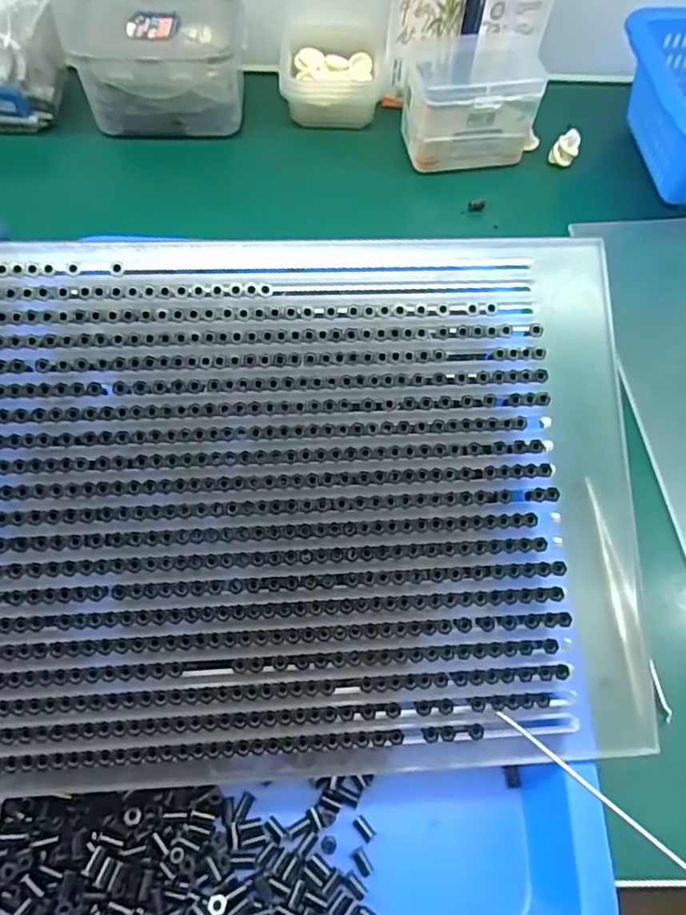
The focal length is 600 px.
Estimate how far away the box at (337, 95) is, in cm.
48.8
